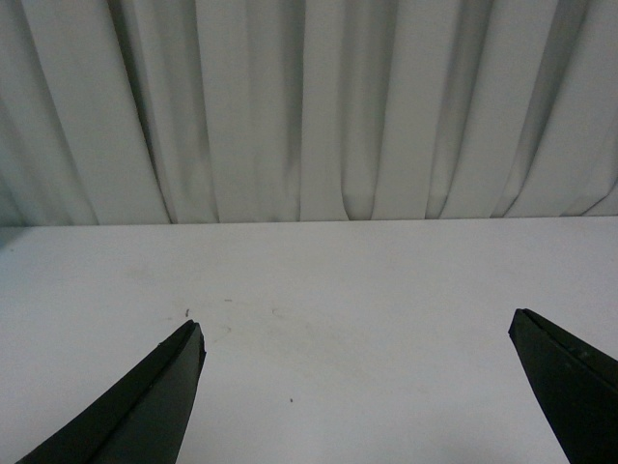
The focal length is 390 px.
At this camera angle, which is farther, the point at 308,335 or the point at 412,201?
the point at 412,201

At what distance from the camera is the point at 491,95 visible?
1.775ft

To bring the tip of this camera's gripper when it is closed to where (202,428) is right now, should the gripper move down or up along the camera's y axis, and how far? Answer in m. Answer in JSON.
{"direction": "down", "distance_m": 0.157}

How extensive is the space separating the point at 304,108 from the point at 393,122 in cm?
12.9

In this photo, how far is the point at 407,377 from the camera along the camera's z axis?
15.94 inches

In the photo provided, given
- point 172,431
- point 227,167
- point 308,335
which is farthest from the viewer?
point 227,167

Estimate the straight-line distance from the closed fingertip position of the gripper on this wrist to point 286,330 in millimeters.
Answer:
382

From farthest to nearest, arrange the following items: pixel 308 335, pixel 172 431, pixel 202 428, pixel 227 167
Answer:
1. pixel 227 167
2. pixel 308 335
3. pixel 202 428
4. pixel 172 431

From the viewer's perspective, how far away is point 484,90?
0.54m

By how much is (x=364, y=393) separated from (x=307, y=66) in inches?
15.62

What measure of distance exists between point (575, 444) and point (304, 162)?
0.52 m

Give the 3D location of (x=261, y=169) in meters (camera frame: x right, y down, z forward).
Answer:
(-0.073, -0.102, 0.587)

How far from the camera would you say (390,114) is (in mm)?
543

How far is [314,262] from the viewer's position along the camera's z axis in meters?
0.58

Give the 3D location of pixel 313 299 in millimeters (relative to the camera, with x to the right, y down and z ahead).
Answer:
(5, 84, 517)

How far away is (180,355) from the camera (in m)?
0.09

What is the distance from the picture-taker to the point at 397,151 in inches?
22.39

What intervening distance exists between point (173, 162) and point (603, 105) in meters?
0.63

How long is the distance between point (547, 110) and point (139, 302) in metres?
0.63

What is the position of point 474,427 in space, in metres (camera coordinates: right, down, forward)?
(0.153, 0.177, 0.352)

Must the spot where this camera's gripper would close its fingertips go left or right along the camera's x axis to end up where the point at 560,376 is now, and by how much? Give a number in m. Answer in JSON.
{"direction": "right", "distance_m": 0.046}

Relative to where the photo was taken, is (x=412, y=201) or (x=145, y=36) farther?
(x=412, y=201)

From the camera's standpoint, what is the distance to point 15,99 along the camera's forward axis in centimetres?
51.0

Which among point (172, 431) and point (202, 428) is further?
point (202, 428)

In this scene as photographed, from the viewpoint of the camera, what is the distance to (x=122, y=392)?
73 millimetres

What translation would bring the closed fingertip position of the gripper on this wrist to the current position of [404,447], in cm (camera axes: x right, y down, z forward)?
(7.7, 16.5, 24.0)

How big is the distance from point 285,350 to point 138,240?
33.7 cm
